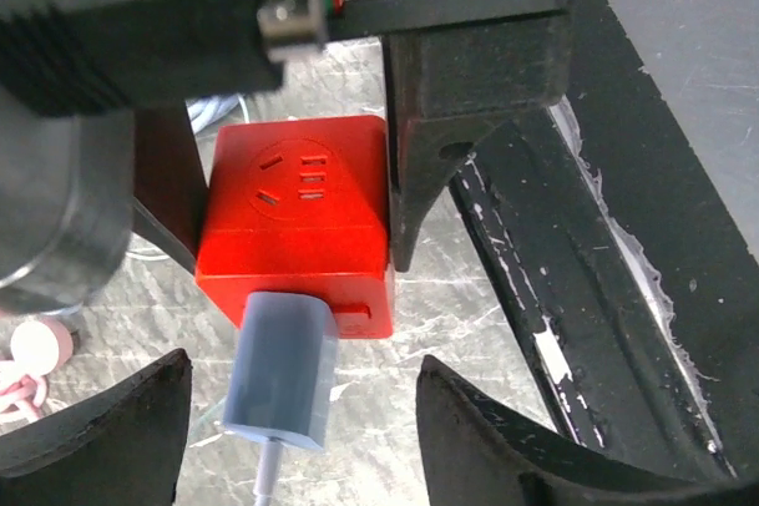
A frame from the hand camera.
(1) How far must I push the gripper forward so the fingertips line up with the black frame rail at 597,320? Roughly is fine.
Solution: 10 cm
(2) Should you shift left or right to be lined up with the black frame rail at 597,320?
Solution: Right
